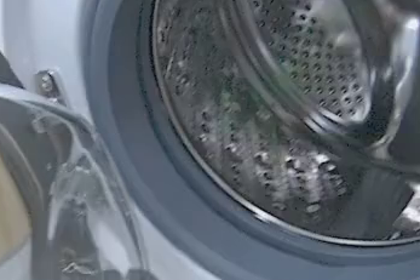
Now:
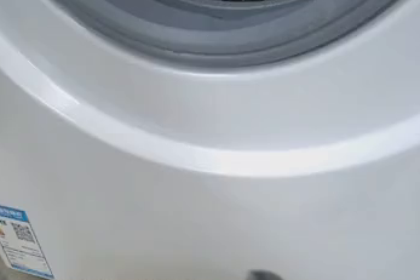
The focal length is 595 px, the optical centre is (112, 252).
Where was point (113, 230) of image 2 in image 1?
out of view
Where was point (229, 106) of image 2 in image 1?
out of view
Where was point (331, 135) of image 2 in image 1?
out of view
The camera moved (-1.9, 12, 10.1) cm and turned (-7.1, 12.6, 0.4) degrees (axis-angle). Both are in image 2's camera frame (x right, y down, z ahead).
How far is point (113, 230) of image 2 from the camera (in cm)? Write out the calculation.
In image 1: out of view, so can't triangulate
Estimated depth ~ 58.5 cm
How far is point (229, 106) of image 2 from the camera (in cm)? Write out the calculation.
In image 1: out of view, so can't triangulate
Estimated depth ~ 44.0 cm
